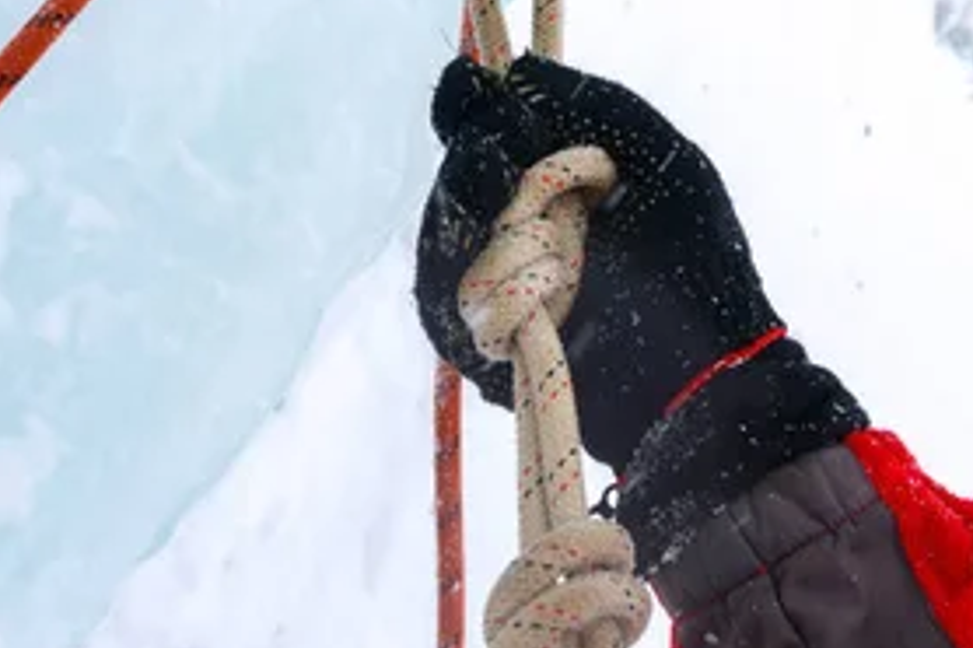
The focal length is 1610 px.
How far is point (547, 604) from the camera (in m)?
0.42
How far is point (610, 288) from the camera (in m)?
0.62
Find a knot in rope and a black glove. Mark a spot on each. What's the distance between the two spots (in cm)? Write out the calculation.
Knot in rope: at (533, 253), depth ≈ 52.3 cm
Black glove: at (635, 295), depth ≈ 61.5 cm
Difference across the image ≈ 4.0 cm
Depth difference = 61.5 - 52.3 = 9.2 cm
Distance = sqrt(difference across the image^2 + depth difference^2) = sqrt(4.0^2 + 9.2^2) = 10.0 cm
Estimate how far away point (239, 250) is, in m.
0.98
